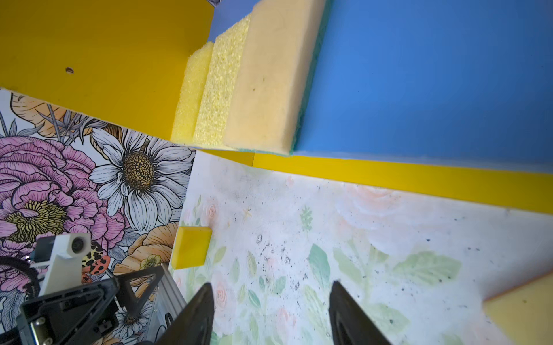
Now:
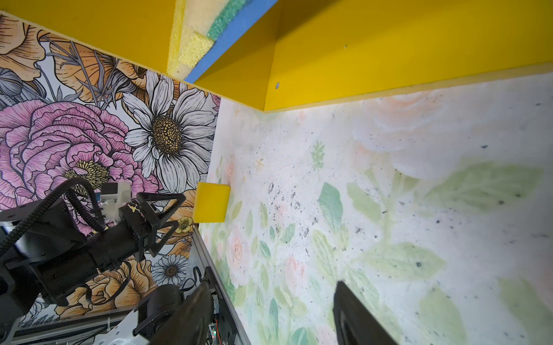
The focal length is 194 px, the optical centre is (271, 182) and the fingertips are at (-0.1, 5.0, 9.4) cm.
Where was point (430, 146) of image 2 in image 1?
[394, 231]
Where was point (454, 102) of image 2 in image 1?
[408, 203]
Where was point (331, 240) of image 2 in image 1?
[321, 295]
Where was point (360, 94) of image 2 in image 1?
[342, 181]
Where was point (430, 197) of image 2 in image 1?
[396, 270]
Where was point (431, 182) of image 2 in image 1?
[396, 258]
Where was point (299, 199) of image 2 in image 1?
[289, 254]
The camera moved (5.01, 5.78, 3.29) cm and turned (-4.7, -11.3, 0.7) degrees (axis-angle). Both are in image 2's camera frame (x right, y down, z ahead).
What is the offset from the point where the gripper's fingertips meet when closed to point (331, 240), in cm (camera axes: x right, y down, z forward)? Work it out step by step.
Match in image 1: (321, 295)
Lens distortion: small, but non-square pixels can throw off triangulation
Depth ≈ 21.1 cm
Right of the camera ≈ 6.6 cm
Down from the camera ≈ 5.9 cm
From the fingertips = (right, down, depth) − fingertips = (6.6, 5.9, 21.1) − (-0.1, 5.0, 9.4) = (6.7, 0.9, 11.7) cm
Between the fingers? no
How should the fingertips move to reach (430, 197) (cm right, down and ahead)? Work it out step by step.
Match in image 1: (396, 270)
Lens distortion: small, but non-square pixels can throw off triangulation
Depth ≈ 14.5 cm
Right of the camera = (x − centre x) × depth ÷ focal length = (430 − 271) × 14.5 ÷ 194 = 11.9 cm
Down from the camera = (y − centre y) × depth ÷ focal length = (197 − 182) × 14.5 ÷ 194 = 1.1 cm
From the fingertips = (right, down, depth) − fingertips = (11.9, 1.1, 14.5) − (-0.1, 5.0, 9.4) = (12.0, -3.9, 5.1) cm
Between the fingers? no
